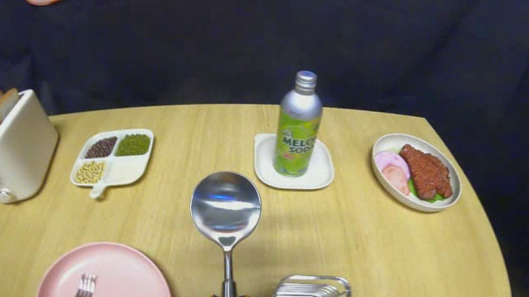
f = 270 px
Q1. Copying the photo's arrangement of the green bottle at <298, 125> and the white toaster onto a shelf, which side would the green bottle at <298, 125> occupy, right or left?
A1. right

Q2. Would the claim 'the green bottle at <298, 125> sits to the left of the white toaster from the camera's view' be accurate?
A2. no

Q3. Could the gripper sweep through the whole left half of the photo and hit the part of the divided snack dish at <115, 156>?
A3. yes

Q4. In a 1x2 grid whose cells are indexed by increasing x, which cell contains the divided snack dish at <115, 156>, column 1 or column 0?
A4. column 0

